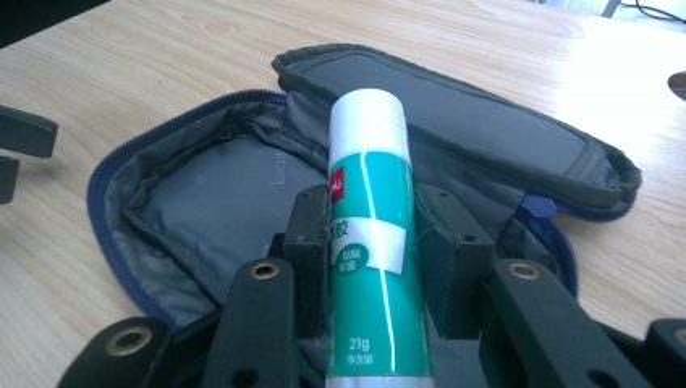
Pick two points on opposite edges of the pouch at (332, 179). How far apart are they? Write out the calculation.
Real size ~ 28.2 cm
Endpoints: (87, 201), (624, 153)
Size in the image = sqrt((624 - 87)**2 + (201 - 153)**2) = 539 px
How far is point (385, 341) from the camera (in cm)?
7.4
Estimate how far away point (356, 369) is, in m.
0.072
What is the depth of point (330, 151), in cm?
12.3
